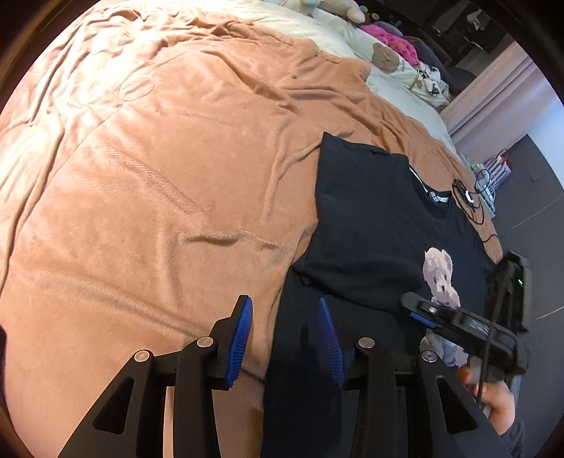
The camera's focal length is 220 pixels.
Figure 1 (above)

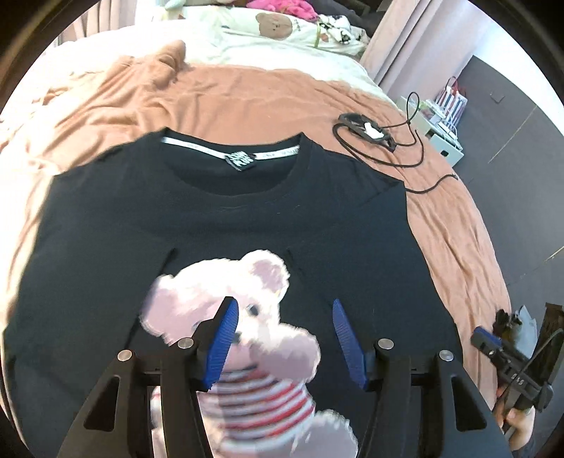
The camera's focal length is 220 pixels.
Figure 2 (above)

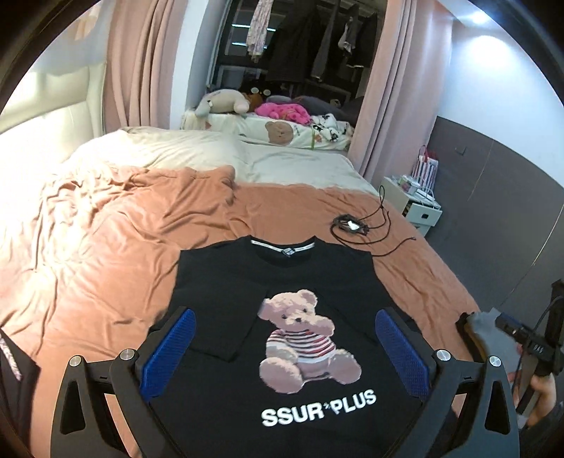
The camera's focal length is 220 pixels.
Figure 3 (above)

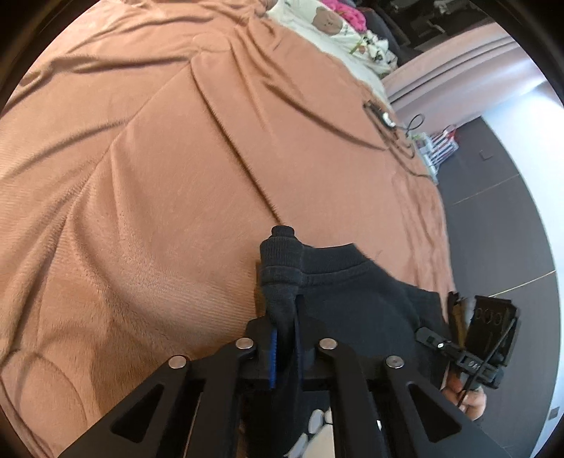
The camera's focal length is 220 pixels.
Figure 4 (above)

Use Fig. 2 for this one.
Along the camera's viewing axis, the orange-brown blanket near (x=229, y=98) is 27.3 cm out.
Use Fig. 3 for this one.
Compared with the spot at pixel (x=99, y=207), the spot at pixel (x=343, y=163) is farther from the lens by 74.1 cm.
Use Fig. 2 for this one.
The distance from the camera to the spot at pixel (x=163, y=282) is 15.9 cm.
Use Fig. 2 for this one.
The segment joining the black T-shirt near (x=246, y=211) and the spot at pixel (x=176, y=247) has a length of 7.7 cm.
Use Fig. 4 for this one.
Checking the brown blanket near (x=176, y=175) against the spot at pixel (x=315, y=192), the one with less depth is the brown blanket near (x=176, y=175).
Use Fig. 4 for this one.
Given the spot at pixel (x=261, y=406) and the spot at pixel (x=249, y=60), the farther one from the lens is the spot at pixel (x=249, y=60).
